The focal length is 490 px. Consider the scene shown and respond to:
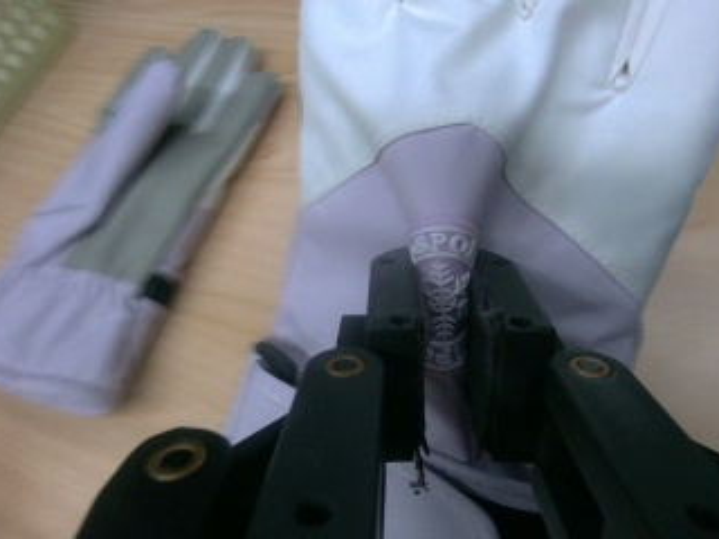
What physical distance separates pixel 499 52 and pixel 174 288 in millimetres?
210

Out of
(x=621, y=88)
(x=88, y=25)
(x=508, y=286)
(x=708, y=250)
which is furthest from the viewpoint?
(x=88, y=25)

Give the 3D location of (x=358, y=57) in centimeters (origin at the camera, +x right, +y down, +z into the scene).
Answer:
(0.0, -6.3, 14.4)

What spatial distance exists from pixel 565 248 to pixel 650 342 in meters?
0.117

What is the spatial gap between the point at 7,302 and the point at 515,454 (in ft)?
0.897

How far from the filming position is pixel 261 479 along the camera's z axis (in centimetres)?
6.4

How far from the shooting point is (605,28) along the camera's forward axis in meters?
0.115

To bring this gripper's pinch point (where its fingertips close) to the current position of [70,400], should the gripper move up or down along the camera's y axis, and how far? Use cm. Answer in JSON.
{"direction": "down", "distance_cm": 5.1}

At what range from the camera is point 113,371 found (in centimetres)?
23.5

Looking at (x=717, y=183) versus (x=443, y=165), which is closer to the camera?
(x=443, y=165)

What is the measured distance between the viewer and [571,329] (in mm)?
115

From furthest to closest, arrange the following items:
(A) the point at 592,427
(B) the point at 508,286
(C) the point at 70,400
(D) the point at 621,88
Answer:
(C) the point at 70,400 → (D) the point at 621,88 → (B) the point at 508,286 → (A) the point at 592,427

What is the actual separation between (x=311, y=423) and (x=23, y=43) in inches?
17.45

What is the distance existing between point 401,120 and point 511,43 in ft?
0.109

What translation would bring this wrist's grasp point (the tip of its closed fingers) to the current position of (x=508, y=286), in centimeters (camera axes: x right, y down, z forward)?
(1.2, -0.5, -2.3)

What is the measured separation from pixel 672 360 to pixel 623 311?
0.106 metres

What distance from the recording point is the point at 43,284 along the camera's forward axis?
259 mm

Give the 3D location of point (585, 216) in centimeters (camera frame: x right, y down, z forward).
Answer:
(5.5, -1.3, 11.5)

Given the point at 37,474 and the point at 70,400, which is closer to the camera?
the point at 70,400

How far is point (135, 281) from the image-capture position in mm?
251

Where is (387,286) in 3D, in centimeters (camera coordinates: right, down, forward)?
(0.5, 0.3, 9.2)

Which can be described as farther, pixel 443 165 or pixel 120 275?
pixel 120 275

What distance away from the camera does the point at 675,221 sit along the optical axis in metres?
0.112

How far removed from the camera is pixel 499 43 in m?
0.121

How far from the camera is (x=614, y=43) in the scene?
0.375 ft

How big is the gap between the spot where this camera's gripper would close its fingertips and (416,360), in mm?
36

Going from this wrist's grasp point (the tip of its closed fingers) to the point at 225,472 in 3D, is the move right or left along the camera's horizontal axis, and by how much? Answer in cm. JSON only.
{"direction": "left", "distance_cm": 3.1}
